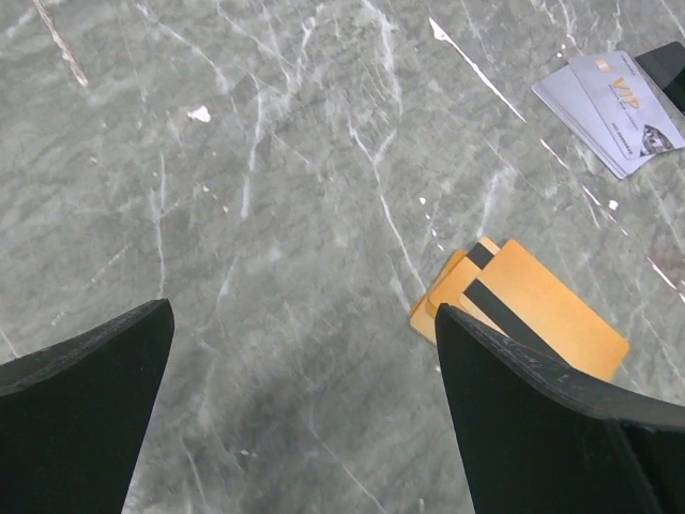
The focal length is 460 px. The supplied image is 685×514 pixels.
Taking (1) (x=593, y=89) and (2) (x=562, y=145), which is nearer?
(2) (x=562, y=145)

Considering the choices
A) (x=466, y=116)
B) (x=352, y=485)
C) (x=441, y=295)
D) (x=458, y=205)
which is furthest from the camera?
(x=466, y=116)

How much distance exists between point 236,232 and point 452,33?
0.214 metres

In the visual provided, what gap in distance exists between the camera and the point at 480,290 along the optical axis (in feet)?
0.816

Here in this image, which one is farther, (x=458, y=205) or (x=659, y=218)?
(x=659, y=218)

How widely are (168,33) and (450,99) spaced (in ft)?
0.595

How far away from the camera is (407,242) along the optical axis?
0.258 metres

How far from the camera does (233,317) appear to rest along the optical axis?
223 millimetres

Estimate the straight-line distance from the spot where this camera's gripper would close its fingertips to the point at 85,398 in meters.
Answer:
0.069

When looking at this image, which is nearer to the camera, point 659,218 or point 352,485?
point 352,485

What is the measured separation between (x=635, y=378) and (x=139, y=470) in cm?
25.5

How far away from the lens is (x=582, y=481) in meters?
0.068

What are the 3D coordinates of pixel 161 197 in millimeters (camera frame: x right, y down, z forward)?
(-95, -31, 237)

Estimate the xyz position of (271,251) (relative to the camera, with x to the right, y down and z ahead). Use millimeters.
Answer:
(-37, -3, 240)

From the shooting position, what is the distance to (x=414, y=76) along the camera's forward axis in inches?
11.99

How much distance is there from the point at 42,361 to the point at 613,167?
33.2cm

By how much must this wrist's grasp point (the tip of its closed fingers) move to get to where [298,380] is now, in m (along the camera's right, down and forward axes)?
(-0.008, 0.040, 0.070)

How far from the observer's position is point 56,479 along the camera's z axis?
0.084m

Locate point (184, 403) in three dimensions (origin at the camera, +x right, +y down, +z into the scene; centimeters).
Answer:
(-7.1, 6.6, 20.4)

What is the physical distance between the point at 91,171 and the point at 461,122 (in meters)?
0.220

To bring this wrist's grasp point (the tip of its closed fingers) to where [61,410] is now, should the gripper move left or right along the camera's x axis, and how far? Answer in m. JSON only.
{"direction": "left", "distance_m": 0.041}

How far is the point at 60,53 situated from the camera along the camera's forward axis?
257mm

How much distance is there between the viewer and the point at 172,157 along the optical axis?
24.7cm

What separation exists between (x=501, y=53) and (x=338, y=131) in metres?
0.143

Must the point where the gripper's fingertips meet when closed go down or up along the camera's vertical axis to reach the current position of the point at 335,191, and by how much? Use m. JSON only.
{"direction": "up", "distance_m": 0.055}

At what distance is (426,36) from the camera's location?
320 mm

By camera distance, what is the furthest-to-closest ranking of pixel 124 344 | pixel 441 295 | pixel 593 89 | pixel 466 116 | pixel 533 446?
1. pixel 593 89
2. pixel 466 116
3. pixel 441 295
4. pixel 124 344
5. pixel 533 446
